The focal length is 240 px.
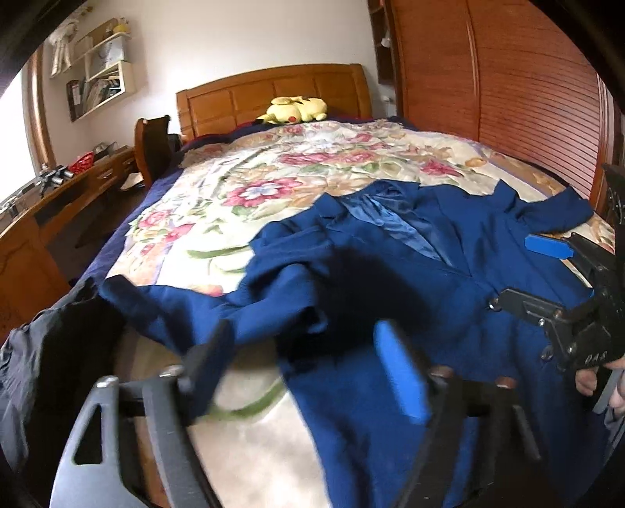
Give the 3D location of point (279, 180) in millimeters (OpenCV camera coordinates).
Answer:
(-71, -217, 612)

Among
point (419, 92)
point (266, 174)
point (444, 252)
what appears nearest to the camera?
point (444, 252)

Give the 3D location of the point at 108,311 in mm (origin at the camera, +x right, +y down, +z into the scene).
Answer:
(-239, 59, 214)

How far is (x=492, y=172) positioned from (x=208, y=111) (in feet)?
5.297

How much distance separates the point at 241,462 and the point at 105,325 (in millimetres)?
216

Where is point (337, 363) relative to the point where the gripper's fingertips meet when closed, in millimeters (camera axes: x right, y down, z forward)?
(28, 54, 68)

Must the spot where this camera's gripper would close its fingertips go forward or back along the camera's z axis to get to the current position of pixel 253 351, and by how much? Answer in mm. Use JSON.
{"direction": "forward", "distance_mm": 93}

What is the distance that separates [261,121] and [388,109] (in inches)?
42.55

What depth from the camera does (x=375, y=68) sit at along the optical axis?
138.5cm

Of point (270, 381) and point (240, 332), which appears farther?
point (270, 381)

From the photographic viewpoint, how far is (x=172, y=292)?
0.847 feet

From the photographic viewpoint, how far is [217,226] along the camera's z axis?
0.444m

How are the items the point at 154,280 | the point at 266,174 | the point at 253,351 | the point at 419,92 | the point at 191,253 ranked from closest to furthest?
1. the point at 253,351
2. the point at 154,280
3. the point at 191,253
4. the point at 266,174
5. the point at 419,92

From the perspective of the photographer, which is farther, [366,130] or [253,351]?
[366,130]

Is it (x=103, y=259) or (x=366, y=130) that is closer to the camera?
(x=103, y=259)

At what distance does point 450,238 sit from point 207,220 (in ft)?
1.486

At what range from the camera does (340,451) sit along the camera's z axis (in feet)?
0.420

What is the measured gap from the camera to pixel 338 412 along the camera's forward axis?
0.155 meters

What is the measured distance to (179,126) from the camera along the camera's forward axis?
1.304 metres

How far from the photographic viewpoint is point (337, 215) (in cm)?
39.4

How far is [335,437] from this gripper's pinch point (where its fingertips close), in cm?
9.1

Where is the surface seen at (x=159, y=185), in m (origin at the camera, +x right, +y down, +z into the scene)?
(-0.594, -0.313, 0.817)

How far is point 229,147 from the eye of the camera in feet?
3.741

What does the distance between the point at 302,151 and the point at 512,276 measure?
2.833 ft

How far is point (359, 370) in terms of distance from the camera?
188 millimetres

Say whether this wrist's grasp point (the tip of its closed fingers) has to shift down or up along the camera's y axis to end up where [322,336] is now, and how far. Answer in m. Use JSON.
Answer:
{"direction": "down", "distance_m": 0.034}

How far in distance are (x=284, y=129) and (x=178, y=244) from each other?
1110mm
